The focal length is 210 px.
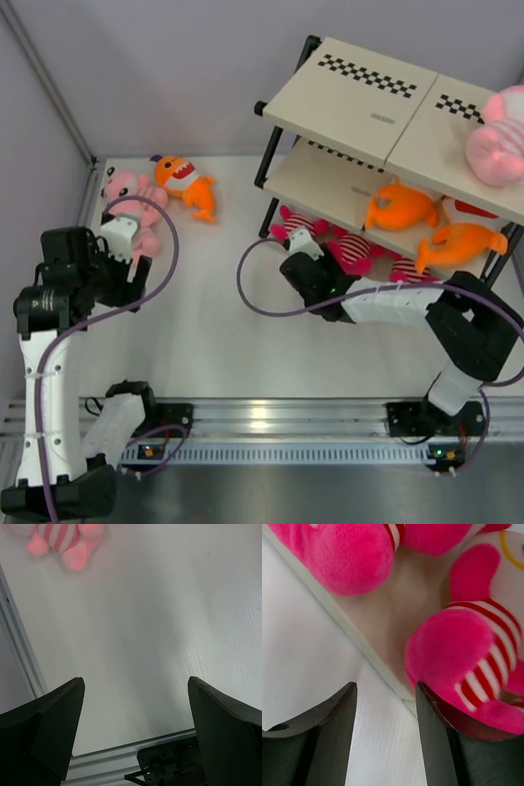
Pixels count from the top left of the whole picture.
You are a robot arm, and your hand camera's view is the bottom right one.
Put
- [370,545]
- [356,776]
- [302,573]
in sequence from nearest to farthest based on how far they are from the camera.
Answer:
[370,545] → [302,573] → [356,776]

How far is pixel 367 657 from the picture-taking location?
0.624ft

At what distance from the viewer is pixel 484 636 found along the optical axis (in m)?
0.14

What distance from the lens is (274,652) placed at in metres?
0.16

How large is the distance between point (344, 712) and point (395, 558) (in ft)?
0.47

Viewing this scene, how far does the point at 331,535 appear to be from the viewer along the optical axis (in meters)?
0.10

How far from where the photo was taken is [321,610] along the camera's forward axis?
0.18 metres

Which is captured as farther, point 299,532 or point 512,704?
point 512,704

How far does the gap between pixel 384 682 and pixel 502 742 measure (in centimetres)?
16.8

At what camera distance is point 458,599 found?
16.1 centimetres

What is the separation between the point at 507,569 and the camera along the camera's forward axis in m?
0.15

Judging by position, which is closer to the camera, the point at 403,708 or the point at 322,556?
the point at 322,556

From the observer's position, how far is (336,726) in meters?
0.09

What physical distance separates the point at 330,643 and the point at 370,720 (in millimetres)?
79

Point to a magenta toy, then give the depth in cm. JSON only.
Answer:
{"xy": [457, 649], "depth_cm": 13.5}

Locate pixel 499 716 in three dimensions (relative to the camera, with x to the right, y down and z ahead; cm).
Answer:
(7.3, 4.2, 14.6)

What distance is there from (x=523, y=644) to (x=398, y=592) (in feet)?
0.36

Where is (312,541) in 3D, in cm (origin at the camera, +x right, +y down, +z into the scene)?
(-4.1, -5.9, 10.9)
